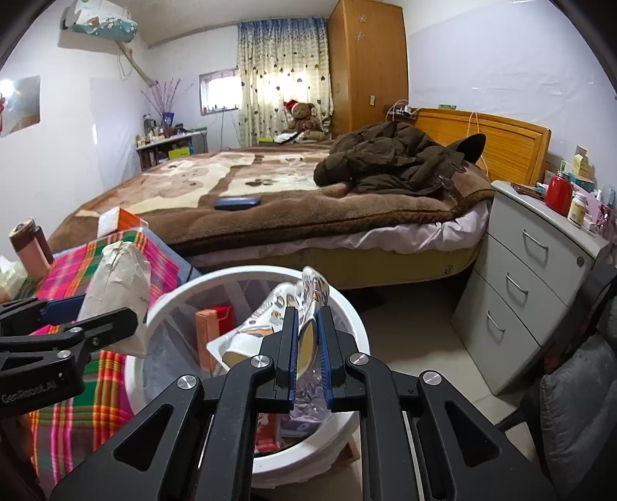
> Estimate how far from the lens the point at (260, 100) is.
I'd estimate 6.9 ft.
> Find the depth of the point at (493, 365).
Roughly 1.7 ft from the viewpoint.
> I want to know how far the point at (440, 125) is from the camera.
3.7 ft or so.
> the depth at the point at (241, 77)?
The camera is 6.4 ft from the point at (241, 77).
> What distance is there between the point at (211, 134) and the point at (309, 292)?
approx 9.1 ft
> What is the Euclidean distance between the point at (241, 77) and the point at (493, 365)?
I get 9.7 ft.
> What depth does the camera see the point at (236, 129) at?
The depth is 7.6 ft.
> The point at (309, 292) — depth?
Depth: 0.5 ft.
